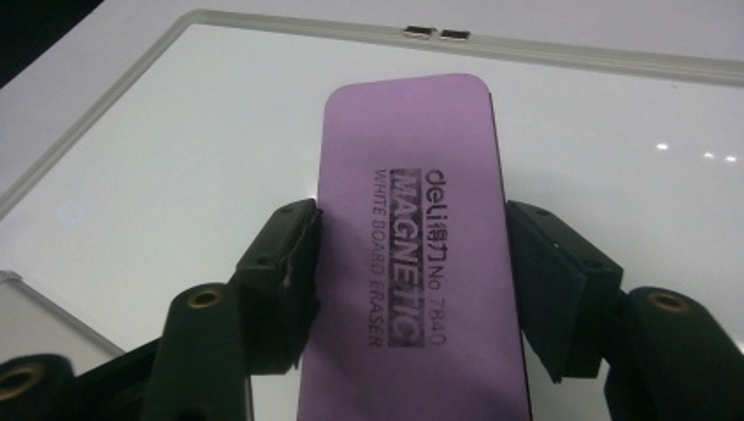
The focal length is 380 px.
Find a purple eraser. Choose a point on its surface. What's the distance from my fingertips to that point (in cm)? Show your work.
Where the fingertips would meet: at (401, 239), depth: about 11.2 cm
Purple eraser: at (414, 358), depth: about 7.8 cm
Ahead = object depth - fingertip depth = 7.8 - 11.2 = -3.4 cm
Right of the fingertips: about 0.0 cm
Down from the fingertips: about 2.2 cm
Distance = sqrt(ahead^2 + right^2 + down^2) = sqrt((-3.4)^2 + 0.0^2 + 2.2^2) = 4.0 cm
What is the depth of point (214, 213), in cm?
21.7
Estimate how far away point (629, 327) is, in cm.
6.2
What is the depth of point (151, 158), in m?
0.253
